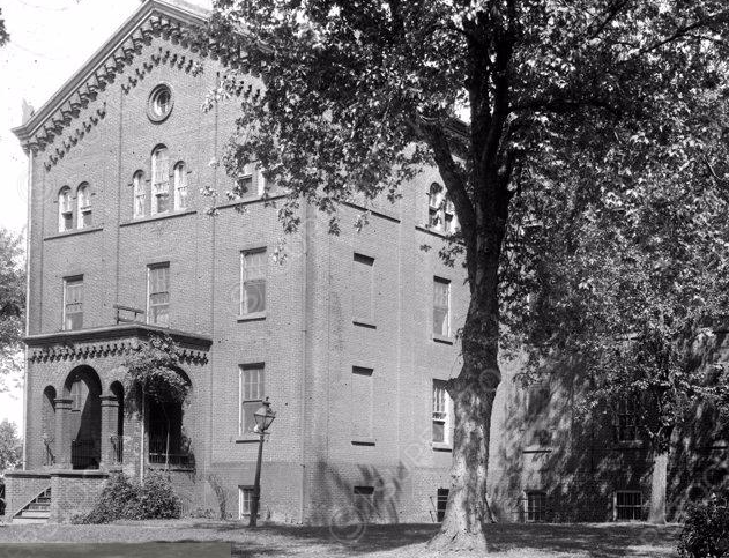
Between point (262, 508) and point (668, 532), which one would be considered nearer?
point (668, 532)

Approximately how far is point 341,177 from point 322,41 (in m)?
2.82

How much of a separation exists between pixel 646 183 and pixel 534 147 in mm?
2211

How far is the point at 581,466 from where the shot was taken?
3809 centimetres

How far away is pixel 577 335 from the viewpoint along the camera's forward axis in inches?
1046

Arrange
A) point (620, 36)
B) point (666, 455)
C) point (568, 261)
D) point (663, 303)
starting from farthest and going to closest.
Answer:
point (666, 455) > point (663, 303) > point (568, 261) > point (620, 36)

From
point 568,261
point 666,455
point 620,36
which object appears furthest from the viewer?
point 666,455

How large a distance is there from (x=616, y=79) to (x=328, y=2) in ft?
15.7

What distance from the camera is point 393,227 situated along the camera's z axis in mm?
36612

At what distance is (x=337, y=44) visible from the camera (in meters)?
18.6

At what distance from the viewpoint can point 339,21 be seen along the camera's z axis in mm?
18565

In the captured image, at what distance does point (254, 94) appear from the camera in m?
19.8

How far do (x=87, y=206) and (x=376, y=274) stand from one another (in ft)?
33.3

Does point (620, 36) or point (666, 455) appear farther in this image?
point (666, 455)

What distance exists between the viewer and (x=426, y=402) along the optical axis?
37807 mm

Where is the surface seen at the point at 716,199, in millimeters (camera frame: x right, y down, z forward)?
(6441, -1461, 20237)

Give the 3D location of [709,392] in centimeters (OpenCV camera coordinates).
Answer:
(989, 324, 3162)

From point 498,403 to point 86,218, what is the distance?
15.8 m

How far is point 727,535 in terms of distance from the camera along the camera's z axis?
1383 centimetres

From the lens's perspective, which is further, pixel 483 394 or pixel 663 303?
pixel 663 303

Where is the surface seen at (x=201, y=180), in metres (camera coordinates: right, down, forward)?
(-5.01, -3.03, 35.12)

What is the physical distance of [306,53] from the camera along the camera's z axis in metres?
18.7

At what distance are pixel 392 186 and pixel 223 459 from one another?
14.6m
